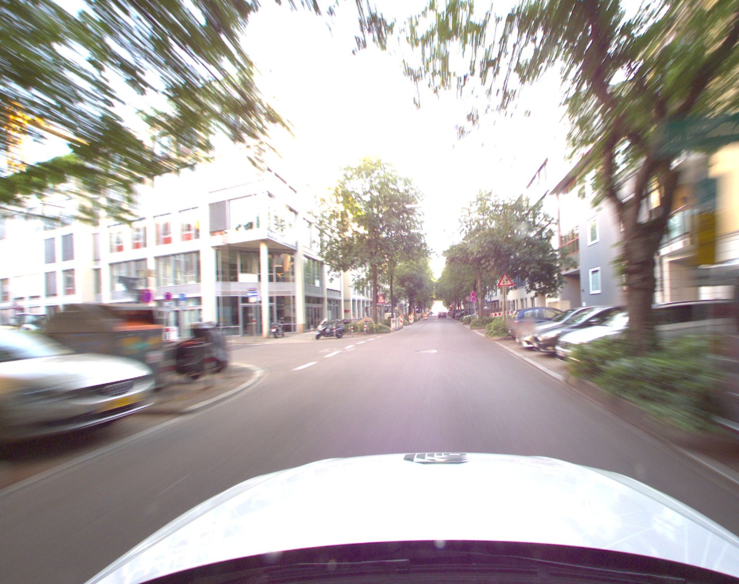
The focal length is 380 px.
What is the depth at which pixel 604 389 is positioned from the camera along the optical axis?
5.35 m

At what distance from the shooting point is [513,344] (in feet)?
50.5

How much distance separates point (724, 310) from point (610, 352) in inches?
141

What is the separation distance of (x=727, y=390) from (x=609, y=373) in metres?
2.83

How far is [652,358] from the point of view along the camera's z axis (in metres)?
4.73

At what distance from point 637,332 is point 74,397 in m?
7.92

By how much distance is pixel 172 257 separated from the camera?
1262 inches

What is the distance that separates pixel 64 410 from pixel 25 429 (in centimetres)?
35

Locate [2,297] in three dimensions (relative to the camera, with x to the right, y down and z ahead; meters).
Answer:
(-38.01, 0.74, 47.42)

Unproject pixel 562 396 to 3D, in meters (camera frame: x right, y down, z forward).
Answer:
(3.38, 1.81, 6.19)

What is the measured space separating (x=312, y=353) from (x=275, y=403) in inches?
330

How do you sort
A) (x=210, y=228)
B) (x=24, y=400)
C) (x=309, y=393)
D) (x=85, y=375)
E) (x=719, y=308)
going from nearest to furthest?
(x=719, y=308) < (x=24, y=400) < (x=85, y=375) < (x=309, y=393) < (x=210, y=228)

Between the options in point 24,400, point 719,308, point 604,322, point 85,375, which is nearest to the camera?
point 719,308

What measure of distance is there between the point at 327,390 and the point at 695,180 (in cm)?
682

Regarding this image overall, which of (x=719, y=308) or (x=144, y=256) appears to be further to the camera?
(x=144, y=256)

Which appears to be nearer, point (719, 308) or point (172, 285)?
point (719, 308)

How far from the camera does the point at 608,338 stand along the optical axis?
709 centimetres

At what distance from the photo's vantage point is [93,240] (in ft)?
131

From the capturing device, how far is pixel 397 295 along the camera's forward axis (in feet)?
160

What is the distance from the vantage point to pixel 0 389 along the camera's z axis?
4.91 meters

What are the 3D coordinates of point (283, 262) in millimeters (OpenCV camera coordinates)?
(-7546, -2616, 37338)

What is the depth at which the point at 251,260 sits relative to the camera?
101 ft

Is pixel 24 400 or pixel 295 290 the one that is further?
pixel 295 290
